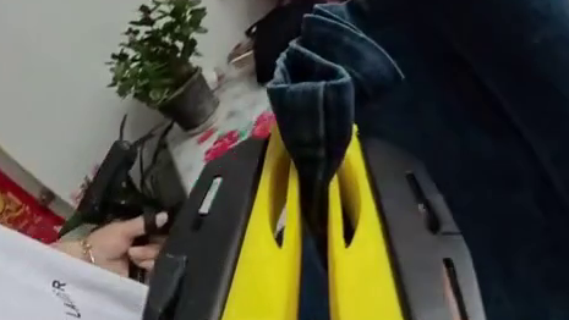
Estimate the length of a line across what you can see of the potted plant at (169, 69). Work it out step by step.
True span: about 42.0 cm
Edges: (151, 107), (202, 5)
Span in the image = sqrt((202 - 151)^2 + (107 - 5)^2) = 114 px
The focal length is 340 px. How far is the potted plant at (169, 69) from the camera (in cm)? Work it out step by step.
Depth = focal length * true span / span in the image = 340 * 42.0 / 114 = 125.3 cm
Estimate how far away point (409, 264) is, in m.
0.070
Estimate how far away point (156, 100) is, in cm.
123.1
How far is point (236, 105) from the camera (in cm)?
133.3
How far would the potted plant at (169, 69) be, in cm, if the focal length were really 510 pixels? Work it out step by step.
Depth = focal length * true span / span in the image = 510 * 42.0 / 114 = 187.9 cm
